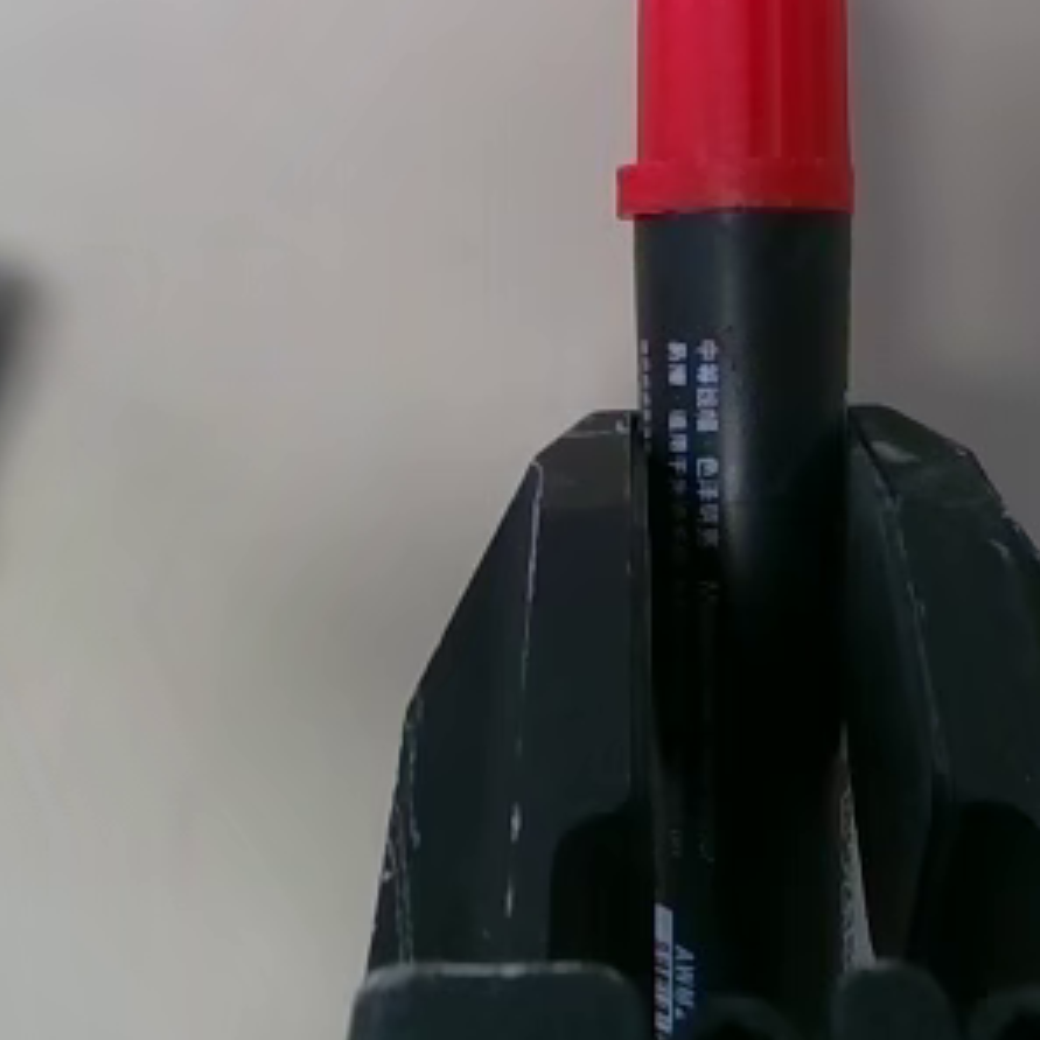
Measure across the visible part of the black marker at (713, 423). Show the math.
Actual size ≈ 1.6 cm
Endpoints: (642, 423), (842, 423)
Size in the image = 842 - 642 = 200 px
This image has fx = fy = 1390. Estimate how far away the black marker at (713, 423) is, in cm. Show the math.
Depth = focal length * actual size / size in the image = 1390 * 1.6 / 200 = 11.1 cm
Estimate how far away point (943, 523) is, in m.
0.097
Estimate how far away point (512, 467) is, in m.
0.142
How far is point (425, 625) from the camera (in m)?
0.142
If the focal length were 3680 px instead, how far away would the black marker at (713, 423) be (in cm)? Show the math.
Depth = focal length * actual size / size in the image = 3680 * 1.6 / 200 = 29.4 cm
